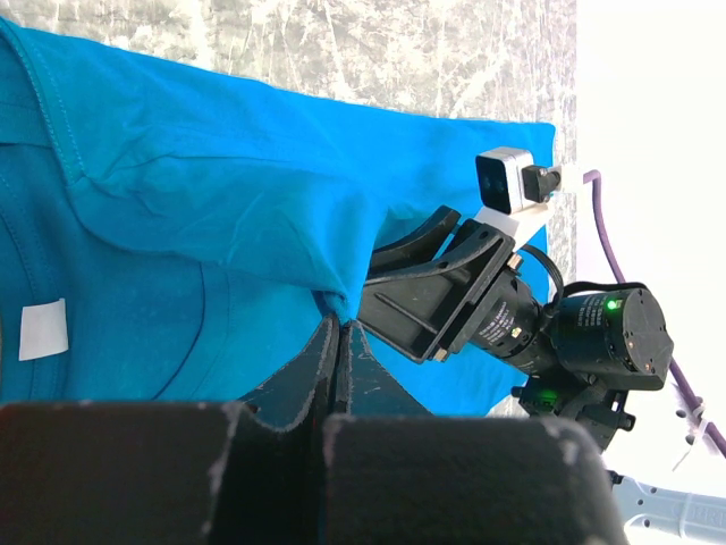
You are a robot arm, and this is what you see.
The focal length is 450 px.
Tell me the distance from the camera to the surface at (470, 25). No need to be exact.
46 cm
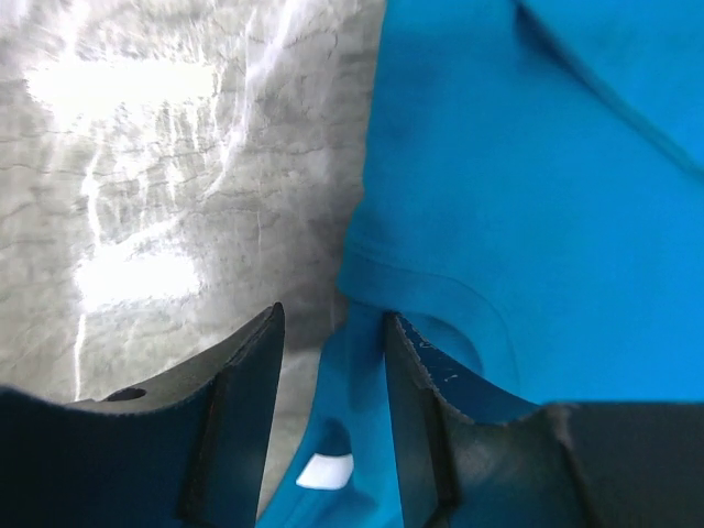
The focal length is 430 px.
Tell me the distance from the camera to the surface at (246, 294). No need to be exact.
15 cm
